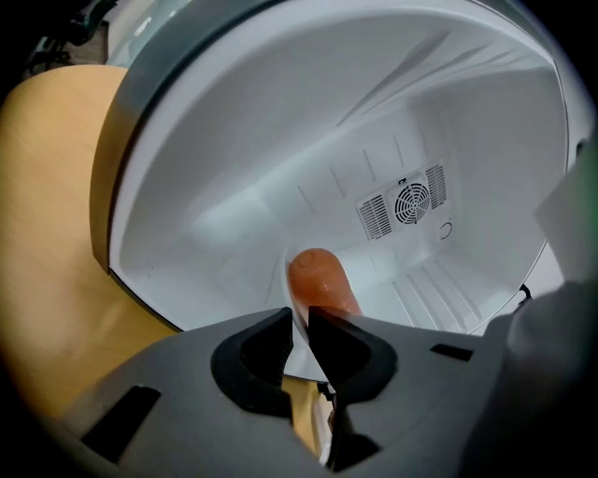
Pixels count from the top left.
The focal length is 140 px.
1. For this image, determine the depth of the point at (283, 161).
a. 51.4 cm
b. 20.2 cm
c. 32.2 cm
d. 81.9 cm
b. 20.2 cm
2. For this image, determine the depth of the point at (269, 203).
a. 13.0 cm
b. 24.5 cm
b. 24.5 cm
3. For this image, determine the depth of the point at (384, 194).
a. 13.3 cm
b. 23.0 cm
b. 23.0 cm
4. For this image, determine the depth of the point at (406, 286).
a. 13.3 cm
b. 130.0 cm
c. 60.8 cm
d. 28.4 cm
d. 28.4 cm
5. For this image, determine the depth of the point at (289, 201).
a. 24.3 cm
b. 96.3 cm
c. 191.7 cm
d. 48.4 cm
a. 24.3 cm
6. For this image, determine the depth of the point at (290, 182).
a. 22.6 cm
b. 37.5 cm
a. 22.6 cm
